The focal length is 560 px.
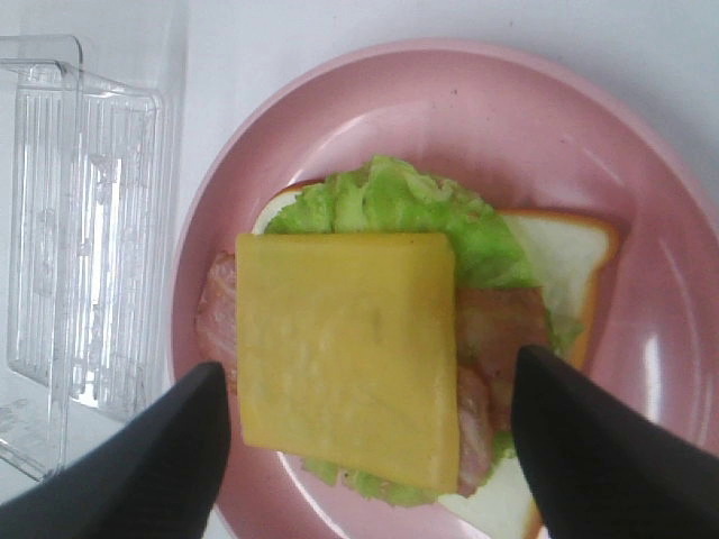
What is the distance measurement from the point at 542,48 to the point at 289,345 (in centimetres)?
13.0

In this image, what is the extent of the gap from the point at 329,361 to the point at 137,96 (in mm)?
177

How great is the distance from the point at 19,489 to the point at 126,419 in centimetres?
12.2

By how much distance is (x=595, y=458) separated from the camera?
0.271 ft

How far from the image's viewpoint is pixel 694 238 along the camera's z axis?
14.9cm

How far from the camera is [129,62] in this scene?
0.281 metres

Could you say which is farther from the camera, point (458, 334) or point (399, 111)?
point (399, 111)

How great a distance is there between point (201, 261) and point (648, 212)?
0.544 ft

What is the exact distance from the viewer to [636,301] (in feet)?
0.563

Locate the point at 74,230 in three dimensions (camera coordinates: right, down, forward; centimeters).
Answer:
(-15.6, -1.0, 31.0)

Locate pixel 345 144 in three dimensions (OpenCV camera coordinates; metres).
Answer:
(-0.005, -0.040, 0.213)

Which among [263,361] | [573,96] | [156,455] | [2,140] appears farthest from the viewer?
[2,140]

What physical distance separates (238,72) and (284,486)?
7.08 inches

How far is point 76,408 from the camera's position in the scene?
316 millimetres

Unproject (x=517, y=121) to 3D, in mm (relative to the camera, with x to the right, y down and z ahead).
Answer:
(50, -41, 180)

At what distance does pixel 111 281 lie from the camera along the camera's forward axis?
298 millimetres

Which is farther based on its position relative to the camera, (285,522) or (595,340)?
(285,522)

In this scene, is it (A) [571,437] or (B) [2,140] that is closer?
(A) [571,437]

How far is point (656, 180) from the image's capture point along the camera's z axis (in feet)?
0.494

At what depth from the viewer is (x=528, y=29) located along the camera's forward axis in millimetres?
187

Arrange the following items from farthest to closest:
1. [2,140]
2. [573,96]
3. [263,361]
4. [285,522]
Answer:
1. [2,140]
2. [285,522]
3. [263,361]
4. [573,96]

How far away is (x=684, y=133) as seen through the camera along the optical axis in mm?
168

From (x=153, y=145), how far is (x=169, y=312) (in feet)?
0.299
